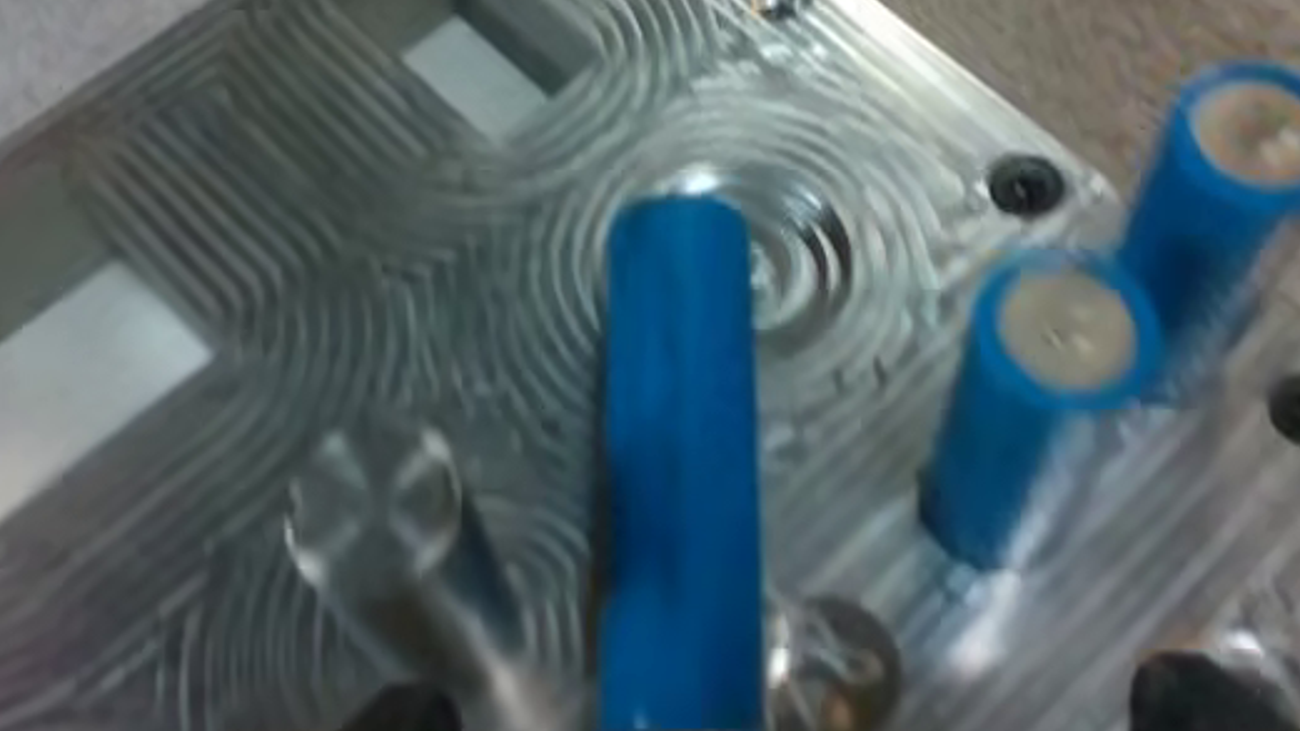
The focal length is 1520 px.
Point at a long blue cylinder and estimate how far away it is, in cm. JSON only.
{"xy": [1246, 165], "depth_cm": 15.5}
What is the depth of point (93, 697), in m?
0.176
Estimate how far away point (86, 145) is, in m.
0.213
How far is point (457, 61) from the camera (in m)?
0.228
